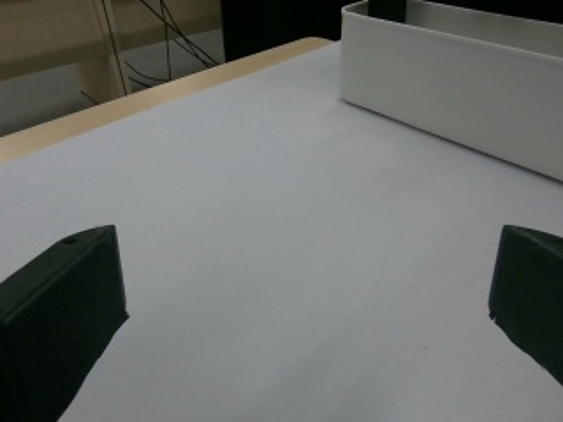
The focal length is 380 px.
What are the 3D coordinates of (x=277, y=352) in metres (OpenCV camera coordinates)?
(-0.002, 0.076, 0.204)

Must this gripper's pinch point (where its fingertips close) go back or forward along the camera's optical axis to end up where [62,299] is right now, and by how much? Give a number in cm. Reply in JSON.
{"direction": "back", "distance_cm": 4.7}

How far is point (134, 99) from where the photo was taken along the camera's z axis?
0.486 metres

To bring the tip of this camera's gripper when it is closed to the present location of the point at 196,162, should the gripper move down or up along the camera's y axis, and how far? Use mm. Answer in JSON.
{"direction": "up", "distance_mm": 51}

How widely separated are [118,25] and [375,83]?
1.496 meters

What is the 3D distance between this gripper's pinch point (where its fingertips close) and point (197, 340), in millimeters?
125

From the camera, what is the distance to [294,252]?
26.1cm

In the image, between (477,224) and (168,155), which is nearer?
(477,224)

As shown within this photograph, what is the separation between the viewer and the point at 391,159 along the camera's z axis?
35.4cm

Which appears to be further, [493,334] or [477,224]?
[477,224]

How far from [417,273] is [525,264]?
17.0cm

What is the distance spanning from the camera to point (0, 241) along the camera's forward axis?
0.259m

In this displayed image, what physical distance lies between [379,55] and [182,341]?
314 mm

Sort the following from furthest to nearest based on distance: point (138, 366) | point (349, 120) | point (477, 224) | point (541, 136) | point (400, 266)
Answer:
point (349, 120) > point (541, 136) > point (477, 224) > point (400, 266) > point (138, 366)

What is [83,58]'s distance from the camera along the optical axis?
1516mm

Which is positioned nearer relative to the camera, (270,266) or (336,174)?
(270,266)

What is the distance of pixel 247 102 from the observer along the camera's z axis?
44.0 centimetres

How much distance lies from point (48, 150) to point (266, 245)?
0.237 meters

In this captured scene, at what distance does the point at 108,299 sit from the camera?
0.266ft

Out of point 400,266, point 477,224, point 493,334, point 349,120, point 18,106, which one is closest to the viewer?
point 493,334

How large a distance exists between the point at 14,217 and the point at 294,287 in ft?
0.702

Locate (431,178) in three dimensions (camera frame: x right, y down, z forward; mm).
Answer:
(130, -28, 331)

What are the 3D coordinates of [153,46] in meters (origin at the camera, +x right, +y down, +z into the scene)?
(-0.589, -0.761, 1.750)

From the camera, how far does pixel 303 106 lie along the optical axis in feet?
1.427

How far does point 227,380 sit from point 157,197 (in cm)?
16.3

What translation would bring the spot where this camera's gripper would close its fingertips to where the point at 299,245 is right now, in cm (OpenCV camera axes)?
(0.5, 1.6, 15.2)

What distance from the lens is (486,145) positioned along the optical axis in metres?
0.346
